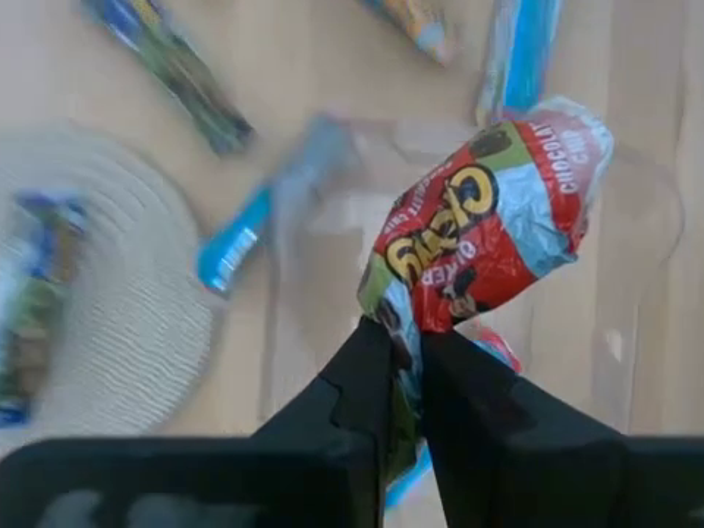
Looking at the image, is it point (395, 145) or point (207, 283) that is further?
point (395, 145)

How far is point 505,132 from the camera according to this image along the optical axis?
0.332 ft

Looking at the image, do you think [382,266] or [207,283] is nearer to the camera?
[382,266]

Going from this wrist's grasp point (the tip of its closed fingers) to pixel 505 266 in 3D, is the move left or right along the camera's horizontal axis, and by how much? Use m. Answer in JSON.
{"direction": "right", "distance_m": 0.020}

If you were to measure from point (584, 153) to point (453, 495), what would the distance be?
0.234 feet

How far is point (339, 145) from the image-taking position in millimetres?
269

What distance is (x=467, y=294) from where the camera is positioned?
94 mm

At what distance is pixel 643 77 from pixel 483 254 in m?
0.281

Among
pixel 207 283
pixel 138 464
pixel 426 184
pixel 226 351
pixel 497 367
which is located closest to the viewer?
pixel 138 464

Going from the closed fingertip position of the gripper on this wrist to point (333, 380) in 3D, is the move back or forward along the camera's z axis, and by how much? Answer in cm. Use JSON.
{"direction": "back", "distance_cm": 3.7}

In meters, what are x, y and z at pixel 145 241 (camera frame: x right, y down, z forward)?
(-0.117, -0.013, 0.269)

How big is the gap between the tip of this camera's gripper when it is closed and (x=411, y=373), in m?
0.017

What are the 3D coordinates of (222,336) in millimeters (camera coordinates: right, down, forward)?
(-76, 43, 278)

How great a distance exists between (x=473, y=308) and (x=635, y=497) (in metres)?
0.060

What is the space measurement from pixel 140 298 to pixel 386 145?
168mm

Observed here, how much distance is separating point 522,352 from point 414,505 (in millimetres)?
116

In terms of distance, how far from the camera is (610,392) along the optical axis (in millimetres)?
303

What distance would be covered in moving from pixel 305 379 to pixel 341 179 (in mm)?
121

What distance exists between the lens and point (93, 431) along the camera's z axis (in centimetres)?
26.8

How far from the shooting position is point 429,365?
88 mm

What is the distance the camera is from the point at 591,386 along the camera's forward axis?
30.2cm

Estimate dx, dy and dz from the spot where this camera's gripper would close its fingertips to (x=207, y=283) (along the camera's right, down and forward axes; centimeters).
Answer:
(-8.7, -0.9, 14.2)

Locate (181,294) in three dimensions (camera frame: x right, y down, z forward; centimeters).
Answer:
(-9.8, 1.7, 27.1)

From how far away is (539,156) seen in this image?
0.315 feet

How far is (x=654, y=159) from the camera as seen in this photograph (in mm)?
299

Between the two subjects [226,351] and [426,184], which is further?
[226,351]

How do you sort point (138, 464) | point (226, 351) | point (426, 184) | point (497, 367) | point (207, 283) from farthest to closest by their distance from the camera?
point (226, 351), point (207, 283), point (426, 184), point (497, 367), point (138, 464)
